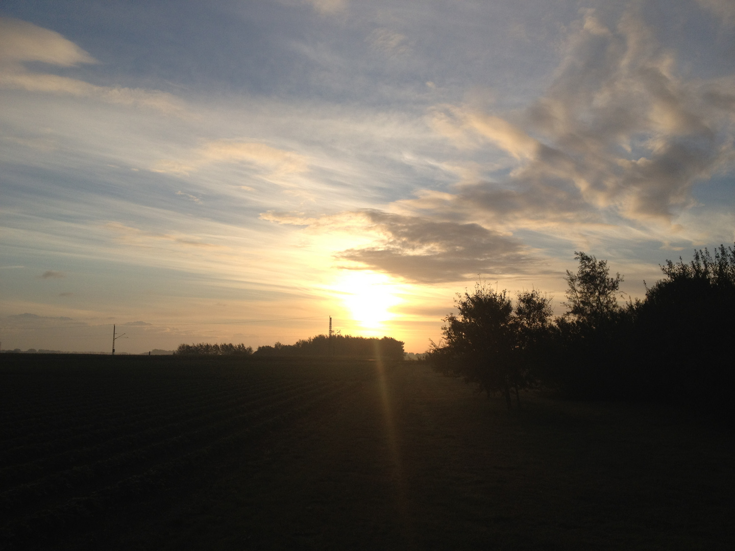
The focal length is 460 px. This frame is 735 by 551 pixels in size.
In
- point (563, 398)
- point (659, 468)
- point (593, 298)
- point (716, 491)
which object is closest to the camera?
point (716, 491)

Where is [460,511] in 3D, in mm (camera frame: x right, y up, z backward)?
(1945, -4957, -9570)

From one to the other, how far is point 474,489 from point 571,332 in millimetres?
24753

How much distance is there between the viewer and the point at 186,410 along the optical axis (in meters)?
25.3

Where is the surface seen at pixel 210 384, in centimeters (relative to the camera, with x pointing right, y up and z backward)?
(-1517, -1059, -4406)

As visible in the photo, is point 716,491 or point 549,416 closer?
point 716,491

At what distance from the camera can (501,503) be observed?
10.0 m

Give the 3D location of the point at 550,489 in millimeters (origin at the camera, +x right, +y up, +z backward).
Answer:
(4482, -5218, -11133)

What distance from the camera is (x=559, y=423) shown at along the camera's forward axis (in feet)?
70.6

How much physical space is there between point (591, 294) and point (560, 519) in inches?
1423

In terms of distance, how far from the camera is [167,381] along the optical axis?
1898 inches

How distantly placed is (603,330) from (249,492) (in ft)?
95.7

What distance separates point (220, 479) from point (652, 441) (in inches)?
604

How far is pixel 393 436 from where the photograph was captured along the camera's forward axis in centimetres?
1870

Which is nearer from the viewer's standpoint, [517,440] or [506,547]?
[506,547]

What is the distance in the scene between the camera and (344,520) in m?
9.04

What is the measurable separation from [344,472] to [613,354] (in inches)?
955

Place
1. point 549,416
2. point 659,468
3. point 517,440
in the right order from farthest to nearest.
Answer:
1. point 549,416
2. point 517,440
3. point 659,468

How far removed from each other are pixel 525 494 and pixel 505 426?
10.8 meters

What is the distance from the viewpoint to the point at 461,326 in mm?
26562

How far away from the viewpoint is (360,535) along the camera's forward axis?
8.29 metres

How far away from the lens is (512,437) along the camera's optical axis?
18359 mm

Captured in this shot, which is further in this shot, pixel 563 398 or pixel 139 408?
pixel 563 398
